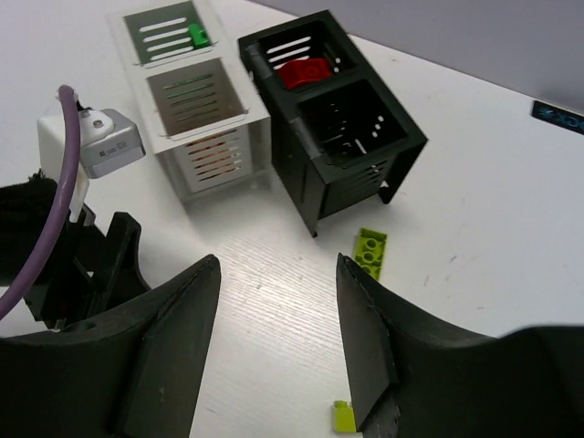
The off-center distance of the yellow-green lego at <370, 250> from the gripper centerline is 9.0 centimeters right.
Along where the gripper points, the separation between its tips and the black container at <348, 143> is 27.2 centimeters.
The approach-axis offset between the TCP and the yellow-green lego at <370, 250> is 14.4 centimeters.
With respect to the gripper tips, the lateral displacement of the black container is 7.3 centimeters right.
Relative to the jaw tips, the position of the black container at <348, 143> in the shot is higher.
